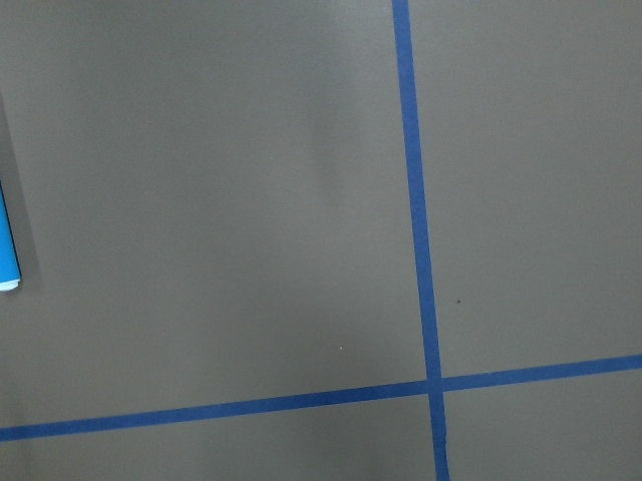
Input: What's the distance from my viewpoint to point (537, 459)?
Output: ~33 cm
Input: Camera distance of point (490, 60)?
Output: ~29 cm
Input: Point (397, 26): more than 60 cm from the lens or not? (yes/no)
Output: No
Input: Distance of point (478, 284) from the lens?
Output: ~31 cm
